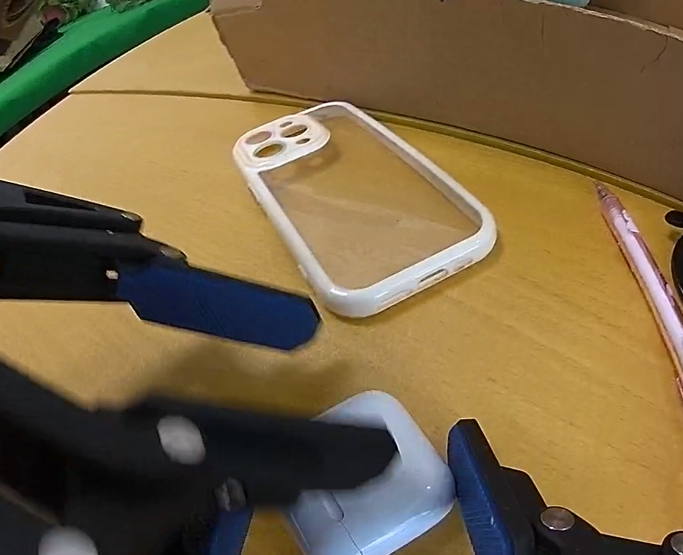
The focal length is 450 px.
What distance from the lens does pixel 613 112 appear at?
159 mm

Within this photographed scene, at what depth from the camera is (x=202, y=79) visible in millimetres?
369

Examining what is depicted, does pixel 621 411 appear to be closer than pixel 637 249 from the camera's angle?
Yes

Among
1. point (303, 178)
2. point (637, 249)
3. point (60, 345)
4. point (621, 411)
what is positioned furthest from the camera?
point (303, 178)

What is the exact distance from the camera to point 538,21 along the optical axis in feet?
0.49

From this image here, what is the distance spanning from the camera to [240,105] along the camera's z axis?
1.016 feet

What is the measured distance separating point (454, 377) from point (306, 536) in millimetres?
69

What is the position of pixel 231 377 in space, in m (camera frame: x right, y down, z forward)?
(-0.039, 0.035, 0.155)

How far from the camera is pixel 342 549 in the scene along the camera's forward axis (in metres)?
0.09

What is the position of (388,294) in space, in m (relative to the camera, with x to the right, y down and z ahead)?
(0.016, 0.006, 0.156)

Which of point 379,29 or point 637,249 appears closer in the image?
point 637,249

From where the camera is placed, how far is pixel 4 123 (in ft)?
2.40

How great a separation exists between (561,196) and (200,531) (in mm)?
190

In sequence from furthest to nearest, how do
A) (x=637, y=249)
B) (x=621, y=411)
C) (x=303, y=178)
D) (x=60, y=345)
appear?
1. (x=303, y=178)
2. (x=60, y=345)
3. (x=637, y=249)
4. (x=621, y=411)

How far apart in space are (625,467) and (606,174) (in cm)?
13.9

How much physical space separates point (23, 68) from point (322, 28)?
122.1cm

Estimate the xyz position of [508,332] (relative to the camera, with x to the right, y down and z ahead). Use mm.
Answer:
(57, 18, 146)

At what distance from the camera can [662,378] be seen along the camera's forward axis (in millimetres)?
120

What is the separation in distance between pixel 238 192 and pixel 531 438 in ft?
0.59

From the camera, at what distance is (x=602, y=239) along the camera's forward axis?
16.4cm

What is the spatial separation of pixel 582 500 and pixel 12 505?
0.426 feet

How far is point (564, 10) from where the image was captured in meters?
0.14
